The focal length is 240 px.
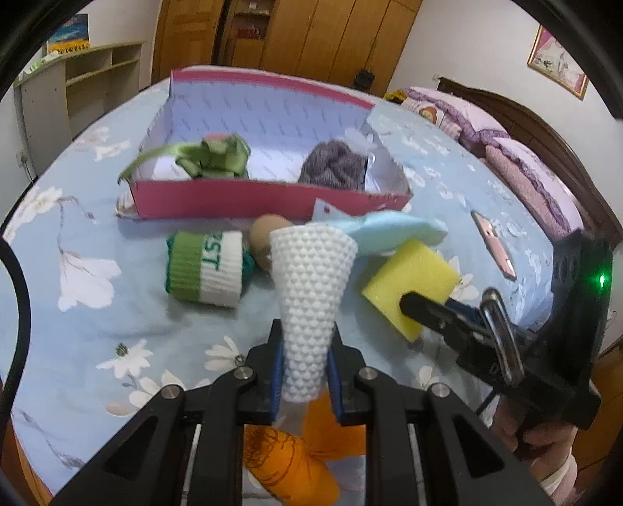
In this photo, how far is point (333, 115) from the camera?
29.0 cm

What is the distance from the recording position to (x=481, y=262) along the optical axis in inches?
11.09

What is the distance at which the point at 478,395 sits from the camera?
0.556ft

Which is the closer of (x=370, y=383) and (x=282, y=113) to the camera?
(x=370, y=383)

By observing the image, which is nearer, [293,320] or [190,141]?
[293,320]

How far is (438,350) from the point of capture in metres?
0.193

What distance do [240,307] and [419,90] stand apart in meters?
1.793

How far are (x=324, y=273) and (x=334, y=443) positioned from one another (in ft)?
0.294

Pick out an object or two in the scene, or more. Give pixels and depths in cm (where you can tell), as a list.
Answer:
- brown ball (269, 237)
- pink phone (495, 245): 35.7 cm
- green ribbon (218, 155): 17.2 cm
- light blue cloth (396, 230): 16.1 cm
- pink box (233, 202): 19.1 cm
- shelf (78, 78)

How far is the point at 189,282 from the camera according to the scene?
0.450 feet

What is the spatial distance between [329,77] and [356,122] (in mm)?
2734

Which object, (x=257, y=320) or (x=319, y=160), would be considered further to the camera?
(x=319, y=160)

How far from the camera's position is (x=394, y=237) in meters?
0.167

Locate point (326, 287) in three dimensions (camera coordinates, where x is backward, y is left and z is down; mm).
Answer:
(-98, -10, 9)

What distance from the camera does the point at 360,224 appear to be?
0.149 metres

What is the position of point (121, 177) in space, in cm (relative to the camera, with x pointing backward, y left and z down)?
(-14.4, 14.8, -7.3)

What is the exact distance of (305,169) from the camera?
0.672 ft

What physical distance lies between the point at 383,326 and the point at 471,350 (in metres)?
0.097
